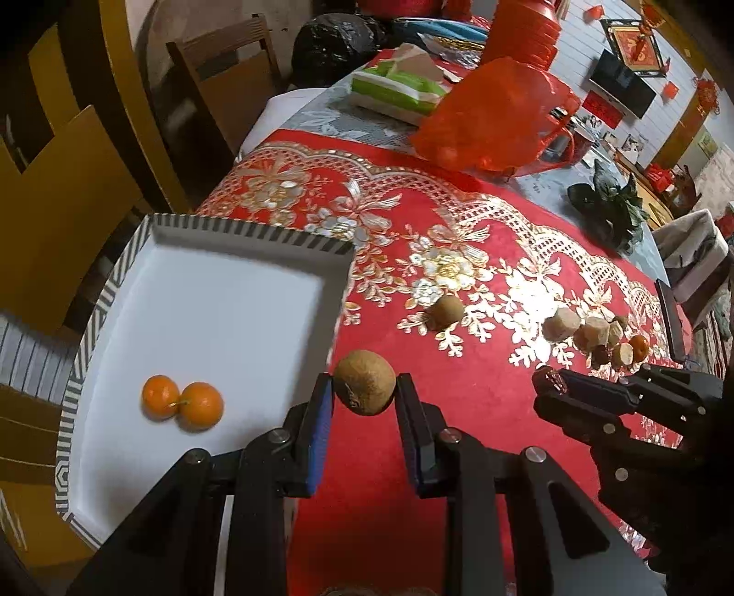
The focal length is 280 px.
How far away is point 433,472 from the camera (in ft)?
0.220

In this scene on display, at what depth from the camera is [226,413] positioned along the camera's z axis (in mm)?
184

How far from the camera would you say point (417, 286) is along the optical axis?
250 mm

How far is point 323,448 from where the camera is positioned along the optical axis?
0.085 m

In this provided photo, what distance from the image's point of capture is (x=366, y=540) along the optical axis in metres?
0.155

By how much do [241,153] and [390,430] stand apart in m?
0.746

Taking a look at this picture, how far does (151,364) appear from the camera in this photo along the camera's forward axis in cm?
19.0

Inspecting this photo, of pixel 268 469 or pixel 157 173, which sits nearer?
pixel 268 469

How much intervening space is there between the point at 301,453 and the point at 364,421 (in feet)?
0.431

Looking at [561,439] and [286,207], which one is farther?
[286,207]

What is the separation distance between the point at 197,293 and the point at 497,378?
0.277 meters

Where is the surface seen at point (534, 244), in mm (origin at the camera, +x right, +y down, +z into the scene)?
(208, -79, 294)

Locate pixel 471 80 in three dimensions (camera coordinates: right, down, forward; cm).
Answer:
(13.3, -28.3, 24.6)

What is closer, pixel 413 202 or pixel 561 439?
pixel 561 439

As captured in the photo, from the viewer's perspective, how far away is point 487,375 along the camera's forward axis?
0.722 ft

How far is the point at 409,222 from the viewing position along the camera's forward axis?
0.928 feet

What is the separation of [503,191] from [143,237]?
1.450 ft
